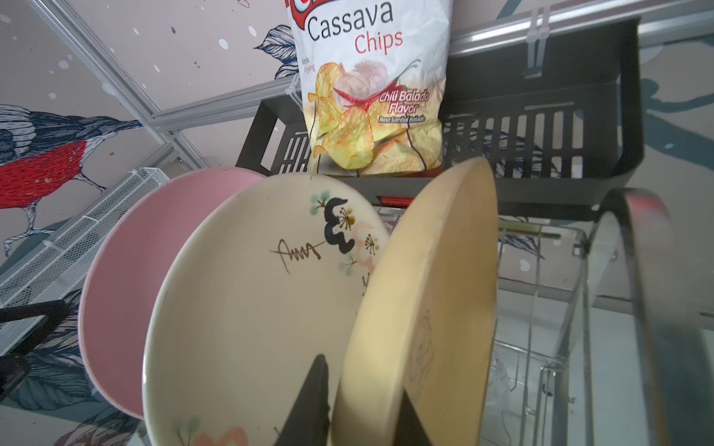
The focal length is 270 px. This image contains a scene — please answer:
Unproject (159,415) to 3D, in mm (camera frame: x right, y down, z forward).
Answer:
(-90, 82, 123)

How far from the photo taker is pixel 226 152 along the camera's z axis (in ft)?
2.108

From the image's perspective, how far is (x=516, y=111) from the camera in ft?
0.863

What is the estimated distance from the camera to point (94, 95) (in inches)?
21.25

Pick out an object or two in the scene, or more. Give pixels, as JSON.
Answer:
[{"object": "cream-yellow plate", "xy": [439, 268]}]

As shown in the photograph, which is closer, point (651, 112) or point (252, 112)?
point (651, 112)

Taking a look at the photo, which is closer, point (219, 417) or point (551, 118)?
point (219, 417)

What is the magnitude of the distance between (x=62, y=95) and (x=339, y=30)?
0.619m

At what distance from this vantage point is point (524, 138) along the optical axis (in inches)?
9.89

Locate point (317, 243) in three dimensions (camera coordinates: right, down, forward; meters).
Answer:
(-0.031, 0.015, 0.209)

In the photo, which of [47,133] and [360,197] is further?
[47,133]

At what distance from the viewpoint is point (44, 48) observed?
1.564 ft

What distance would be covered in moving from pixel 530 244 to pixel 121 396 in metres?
0.549

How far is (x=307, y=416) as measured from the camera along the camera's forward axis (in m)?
0.068

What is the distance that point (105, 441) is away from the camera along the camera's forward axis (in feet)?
2.022

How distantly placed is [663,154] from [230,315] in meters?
0.448

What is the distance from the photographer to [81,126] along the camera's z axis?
530mm

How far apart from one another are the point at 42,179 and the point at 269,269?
2.070ft
